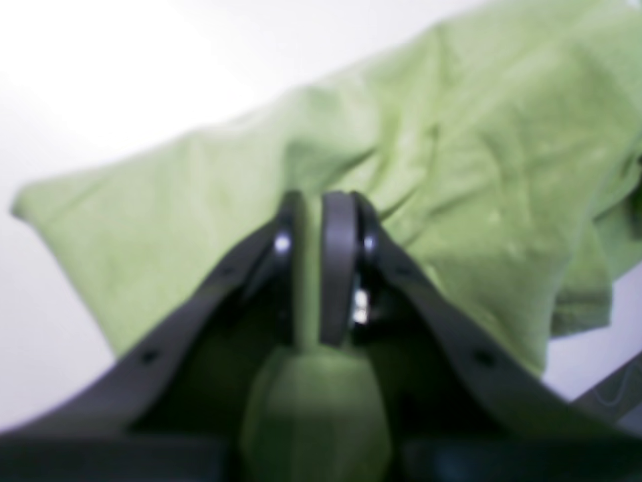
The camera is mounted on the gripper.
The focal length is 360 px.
| distance between the spot at pixel <63, 98> and the spot at pixel <577, 167> (mm) | 155 |
| the spot at pixel <42, 84> z-depth (mm) | 109 |
| green cloth visible | true |
